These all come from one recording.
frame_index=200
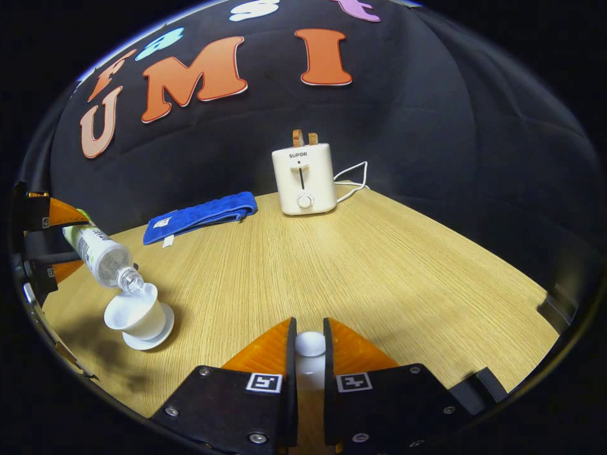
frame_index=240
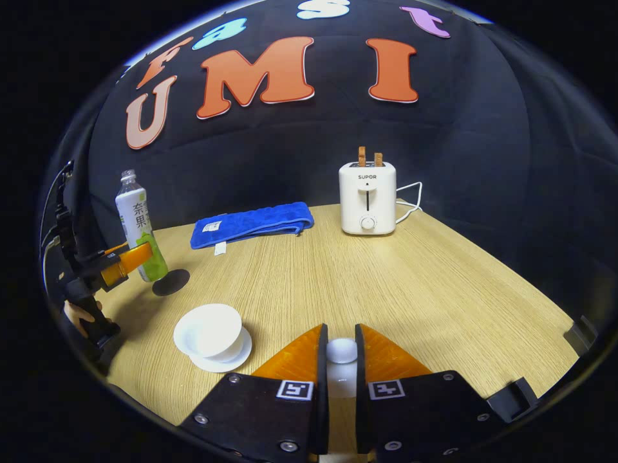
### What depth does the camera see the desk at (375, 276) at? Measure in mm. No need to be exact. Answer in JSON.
{"estimate_mm": 310}

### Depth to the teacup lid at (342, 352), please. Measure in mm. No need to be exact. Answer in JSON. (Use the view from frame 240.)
{"estimate_mm": 108}

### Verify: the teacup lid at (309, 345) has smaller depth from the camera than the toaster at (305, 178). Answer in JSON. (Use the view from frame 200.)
{"estimate": true}

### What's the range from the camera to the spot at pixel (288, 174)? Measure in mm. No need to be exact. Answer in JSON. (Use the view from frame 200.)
{"estimate_mm": 415}

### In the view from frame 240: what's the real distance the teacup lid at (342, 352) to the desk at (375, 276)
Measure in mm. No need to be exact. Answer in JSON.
{"estimate_mm": 220}

